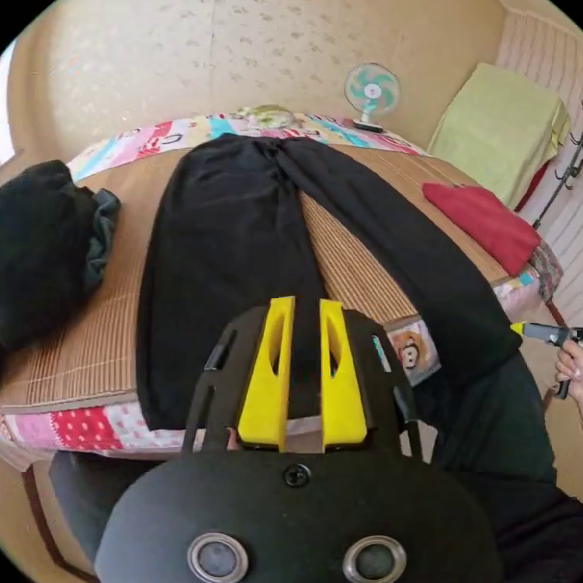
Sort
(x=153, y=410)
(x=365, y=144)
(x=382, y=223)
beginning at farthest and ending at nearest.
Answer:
(x=365, y=144) → (x=382, y=223) → (x=153, y=410)

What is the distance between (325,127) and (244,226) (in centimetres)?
112.2

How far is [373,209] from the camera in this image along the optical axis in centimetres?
46.7

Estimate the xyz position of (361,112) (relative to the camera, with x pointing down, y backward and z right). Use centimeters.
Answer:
(-138.1, -131.7, 50.2)

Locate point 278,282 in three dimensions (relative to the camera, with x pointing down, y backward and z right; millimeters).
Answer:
(-12, -302, -18)

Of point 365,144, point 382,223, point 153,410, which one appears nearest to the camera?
point 153,410

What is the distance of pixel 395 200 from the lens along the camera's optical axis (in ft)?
1.650

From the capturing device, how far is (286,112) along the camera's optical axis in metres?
1.043

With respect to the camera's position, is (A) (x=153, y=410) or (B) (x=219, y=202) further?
(B) (x=219, y=202)

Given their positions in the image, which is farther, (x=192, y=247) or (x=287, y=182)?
(x=287, y=182)

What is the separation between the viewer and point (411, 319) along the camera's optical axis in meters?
0.292

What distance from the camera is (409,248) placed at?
0.390 m

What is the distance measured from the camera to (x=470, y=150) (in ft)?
4.324

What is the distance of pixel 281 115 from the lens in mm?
1019

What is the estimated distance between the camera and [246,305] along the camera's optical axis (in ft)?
0.910

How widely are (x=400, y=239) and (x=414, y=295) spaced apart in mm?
144

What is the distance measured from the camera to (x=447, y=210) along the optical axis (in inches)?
20.68

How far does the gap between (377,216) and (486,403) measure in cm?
42.9

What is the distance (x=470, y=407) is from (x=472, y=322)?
153 mm

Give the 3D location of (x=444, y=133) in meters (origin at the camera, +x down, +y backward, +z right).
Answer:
(-1.568, -1.477, 1.426)

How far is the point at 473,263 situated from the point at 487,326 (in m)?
0.154

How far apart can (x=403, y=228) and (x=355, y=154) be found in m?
0.549
